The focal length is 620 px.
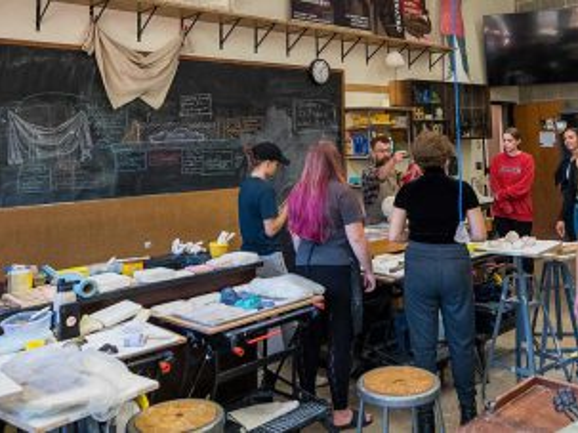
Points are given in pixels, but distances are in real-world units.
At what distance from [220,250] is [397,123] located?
10.1ft

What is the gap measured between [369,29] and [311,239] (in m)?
3.20

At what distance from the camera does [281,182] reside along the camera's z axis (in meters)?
5.25

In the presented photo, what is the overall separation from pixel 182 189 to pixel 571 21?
4.50m

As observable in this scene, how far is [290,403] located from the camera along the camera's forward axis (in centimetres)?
297

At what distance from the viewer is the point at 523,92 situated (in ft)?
23.7

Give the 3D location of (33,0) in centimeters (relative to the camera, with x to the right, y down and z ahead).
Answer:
(-148, -128, 406)

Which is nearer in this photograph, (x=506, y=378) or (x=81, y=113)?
(x=506, y=378)

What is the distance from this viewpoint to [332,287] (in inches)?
116

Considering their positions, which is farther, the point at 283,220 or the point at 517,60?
the point at 517,60

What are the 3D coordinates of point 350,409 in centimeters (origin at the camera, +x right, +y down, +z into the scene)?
(32, 99, 319)

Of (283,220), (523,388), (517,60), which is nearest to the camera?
(523,388)

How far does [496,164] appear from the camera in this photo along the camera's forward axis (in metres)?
4.85

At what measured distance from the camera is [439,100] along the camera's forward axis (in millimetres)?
6264

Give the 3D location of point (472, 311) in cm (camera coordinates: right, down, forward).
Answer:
(80, 42, 263)

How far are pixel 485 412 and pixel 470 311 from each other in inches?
54.1

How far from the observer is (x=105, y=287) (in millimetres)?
2820

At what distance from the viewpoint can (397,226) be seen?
2.70 m

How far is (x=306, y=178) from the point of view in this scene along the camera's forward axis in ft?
9.55

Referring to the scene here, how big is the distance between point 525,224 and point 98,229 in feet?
10.2

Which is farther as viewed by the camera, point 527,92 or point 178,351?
point 527,92

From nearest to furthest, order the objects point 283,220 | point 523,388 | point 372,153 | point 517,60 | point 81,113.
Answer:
point 523,388 → point 283,220 → point 81,113 → point 372,153 → point 517,60

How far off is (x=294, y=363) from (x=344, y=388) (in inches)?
10.7
